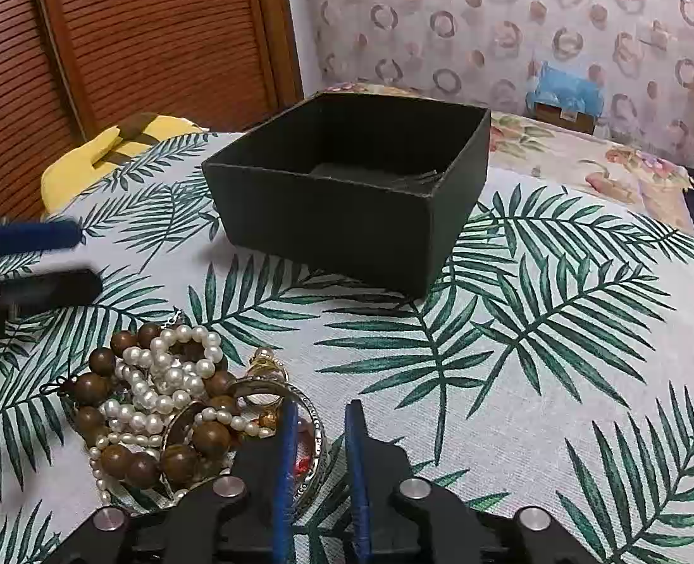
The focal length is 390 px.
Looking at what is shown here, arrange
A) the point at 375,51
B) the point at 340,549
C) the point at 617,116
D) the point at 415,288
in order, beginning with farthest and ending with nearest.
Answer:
the point at 375,51, the point at 617,116, the point at 415,288, the point at 340,549

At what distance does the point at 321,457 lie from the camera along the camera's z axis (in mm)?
119

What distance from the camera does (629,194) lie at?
2.609 ft

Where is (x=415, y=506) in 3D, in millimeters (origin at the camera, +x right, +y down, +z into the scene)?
(15, 45, 69)

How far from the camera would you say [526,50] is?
60.18 inches

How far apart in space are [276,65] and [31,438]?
142.6 centimetres

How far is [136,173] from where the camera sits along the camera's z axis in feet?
1.187

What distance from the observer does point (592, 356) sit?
14.8 cm

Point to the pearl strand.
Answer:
(172, 361)

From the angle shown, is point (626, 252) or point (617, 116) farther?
point (617, 116)

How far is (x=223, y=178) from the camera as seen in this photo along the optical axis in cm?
19.4

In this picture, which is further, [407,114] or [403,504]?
[407,114]

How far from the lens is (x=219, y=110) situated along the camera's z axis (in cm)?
110.0

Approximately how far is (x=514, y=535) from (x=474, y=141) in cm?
18.3

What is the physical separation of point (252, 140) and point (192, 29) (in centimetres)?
101.2

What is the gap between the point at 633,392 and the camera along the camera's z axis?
0.430ft

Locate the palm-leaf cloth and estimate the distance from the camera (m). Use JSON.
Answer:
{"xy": [576, 395], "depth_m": 0.135}

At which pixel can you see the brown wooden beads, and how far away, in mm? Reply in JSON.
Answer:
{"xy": [121, 459], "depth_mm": 110}

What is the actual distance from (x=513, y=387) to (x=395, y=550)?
10.1 centimetres

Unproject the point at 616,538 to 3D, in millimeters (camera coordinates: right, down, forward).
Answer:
(98, 86, 90)

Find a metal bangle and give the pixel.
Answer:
[307, 447]
